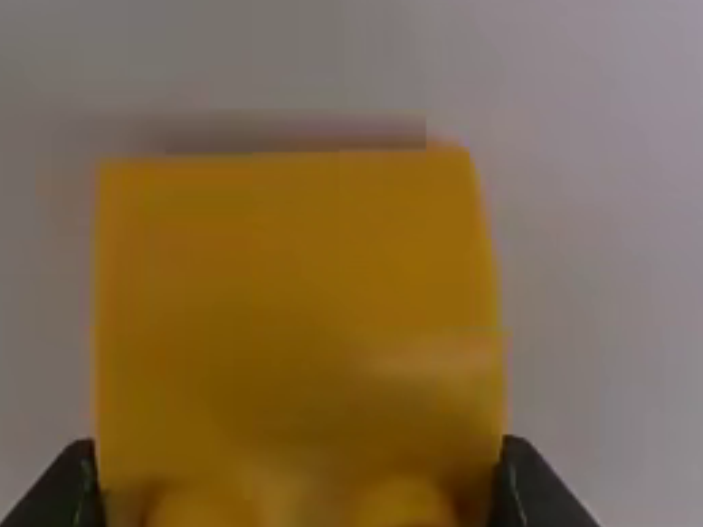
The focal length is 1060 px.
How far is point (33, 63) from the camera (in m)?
0.093
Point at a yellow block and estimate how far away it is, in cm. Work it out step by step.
Location: (297, 313)
Edges: (99, 453), (501, 436)
Apparent size = √((501 − 99)² + (453 − 436)²) = 402 px
Physical size ≈ 3.1 cm
Distance from the camera = focal length × physical size / apparent size = 1060 × 3.1 / 402 = 8.2 cm
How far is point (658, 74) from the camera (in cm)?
9.5
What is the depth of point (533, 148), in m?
0.098
